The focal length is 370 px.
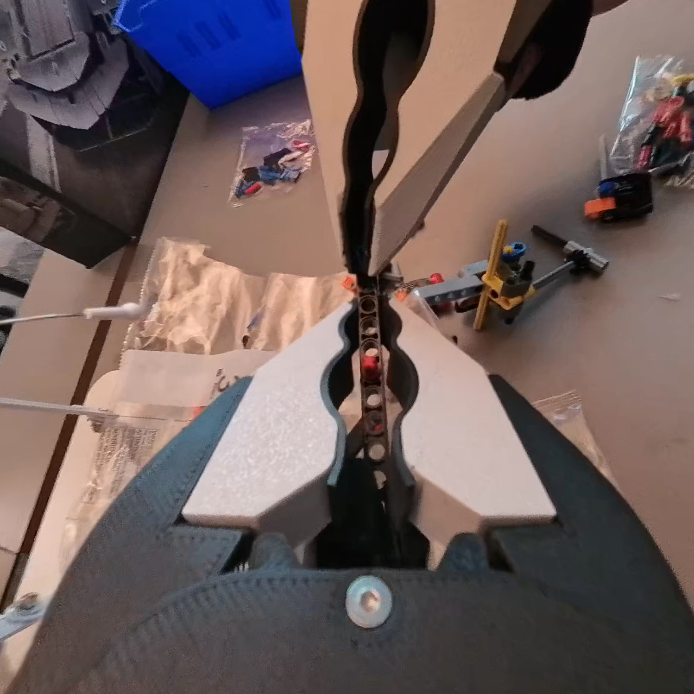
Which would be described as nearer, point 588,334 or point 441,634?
point 441,634

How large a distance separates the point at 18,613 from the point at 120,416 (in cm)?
14.3

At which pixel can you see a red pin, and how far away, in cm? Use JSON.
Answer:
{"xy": [369, 363], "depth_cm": 11.8}

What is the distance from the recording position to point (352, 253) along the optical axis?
0.128m

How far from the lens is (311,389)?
9.1 cm

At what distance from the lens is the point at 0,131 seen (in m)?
0.313

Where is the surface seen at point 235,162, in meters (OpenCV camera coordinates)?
(-0.109, -0.186, 0.379)

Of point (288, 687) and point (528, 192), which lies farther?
point (528, 192)

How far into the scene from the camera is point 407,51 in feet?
0.393

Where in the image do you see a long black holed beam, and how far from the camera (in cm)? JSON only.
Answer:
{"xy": [373, 398], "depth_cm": 11.4}

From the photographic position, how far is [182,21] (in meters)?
0.336

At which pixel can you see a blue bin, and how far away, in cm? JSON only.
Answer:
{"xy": [216, 22], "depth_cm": 33.4}

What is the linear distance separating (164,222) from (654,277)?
0.421m

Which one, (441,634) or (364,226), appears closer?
(441,634)

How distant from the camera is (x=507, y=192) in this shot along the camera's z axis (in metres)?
0.240

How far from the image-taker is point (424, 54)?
0.095 m

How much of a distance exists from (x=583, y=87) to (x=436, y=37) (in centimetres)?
22.1

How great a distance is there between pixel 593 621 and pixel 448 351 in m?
0.065

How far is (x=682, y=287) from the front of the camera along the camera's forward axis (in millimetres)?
180

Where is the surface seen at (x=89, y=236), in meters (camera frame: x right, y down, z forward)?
(-0.258, -0.113, 0.396)
